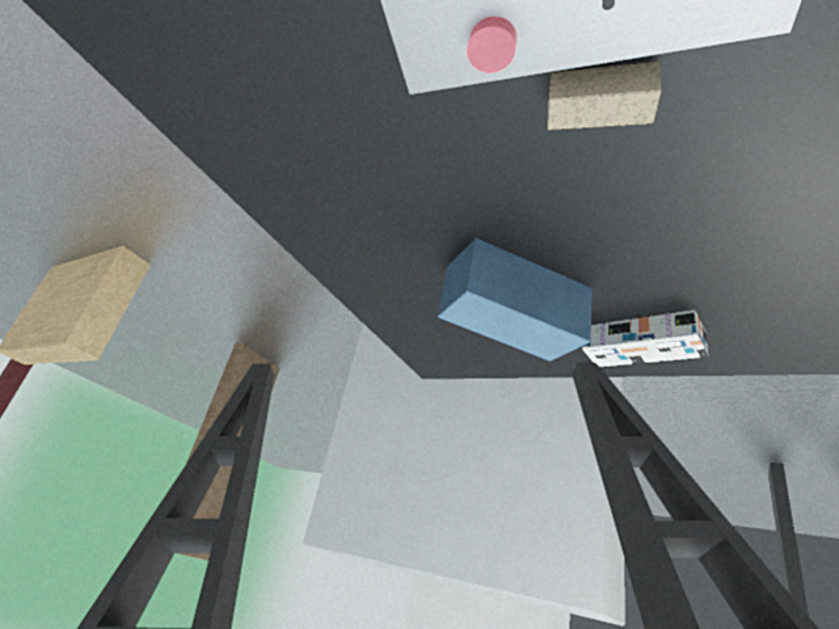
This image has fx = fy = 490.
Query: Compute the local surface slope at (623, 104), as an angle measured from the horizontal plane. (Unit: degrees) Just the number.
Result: 0
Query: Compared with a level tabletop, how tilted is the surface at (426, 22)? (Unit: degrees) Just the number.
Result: 0
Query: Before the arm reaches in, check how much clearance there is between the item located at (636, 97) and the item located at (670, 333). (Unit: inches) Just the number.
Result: 8.9
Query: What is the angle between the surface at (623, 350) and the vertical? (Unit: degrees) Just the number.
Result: 88
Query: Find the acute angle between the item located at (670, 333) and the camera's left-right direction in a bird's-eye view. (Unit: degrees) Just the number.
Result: 36
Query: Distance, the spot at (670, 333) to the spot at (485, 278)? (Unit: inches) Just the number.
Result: 6.9
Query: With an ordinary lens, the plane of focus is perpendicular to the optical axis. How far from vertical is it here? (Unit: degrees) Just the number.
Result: 29
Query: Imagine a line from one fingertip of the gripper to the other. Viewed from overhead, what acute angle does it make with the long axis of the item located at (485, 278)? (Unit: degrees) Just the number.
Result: 22
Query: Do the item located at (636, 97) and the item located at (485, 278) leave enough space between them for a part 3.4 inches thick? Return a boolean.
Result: True
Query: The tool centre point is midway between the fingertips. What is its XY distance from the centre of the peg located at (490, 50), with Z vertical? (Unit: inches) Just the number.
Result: 2.1
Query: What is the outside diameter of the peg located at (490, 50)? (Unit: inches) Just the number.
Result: 0.9
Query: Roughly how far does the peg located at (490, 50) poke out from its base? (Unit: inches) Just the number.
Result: 0.4
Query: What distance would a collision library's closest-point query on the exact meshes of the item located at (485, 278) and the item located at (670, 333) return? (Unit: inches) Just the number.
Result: 1.5
